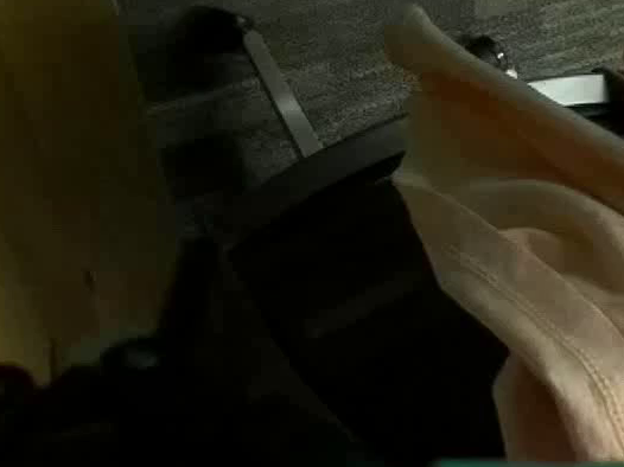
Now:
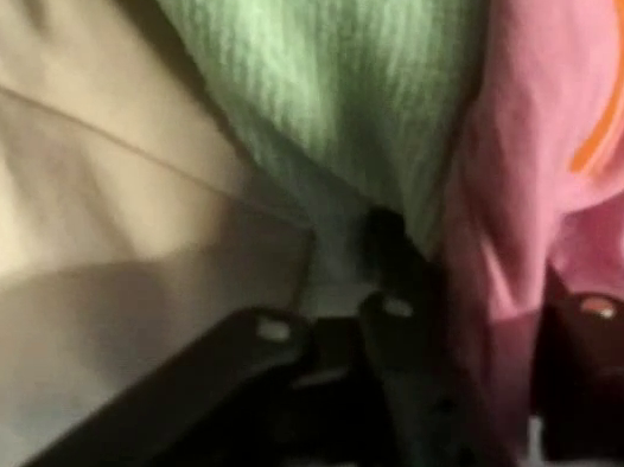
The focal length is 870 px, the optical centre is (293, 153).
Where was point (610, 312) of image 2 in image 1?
on the gripper
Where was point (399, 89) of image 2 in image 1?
out of view
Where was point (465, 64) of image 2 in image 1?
out of view
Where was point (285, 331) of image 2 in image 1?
on the gripper
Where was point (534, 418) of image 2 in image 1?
on the gripper
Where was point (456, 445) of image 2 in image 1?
on the gripper
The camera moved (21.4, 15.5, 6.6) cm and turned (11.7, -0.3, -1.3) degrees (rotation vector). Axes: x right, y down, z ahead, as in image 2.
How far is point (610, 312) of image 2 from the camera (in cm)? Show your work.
In image 1: it moves with the camera, so can't triangulate
Depth ≈ 12.7 cm
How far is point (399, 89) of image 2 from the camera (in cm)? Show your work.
In image 1: out of view, so can't triangulate
Depth ≈ 13.7 cm
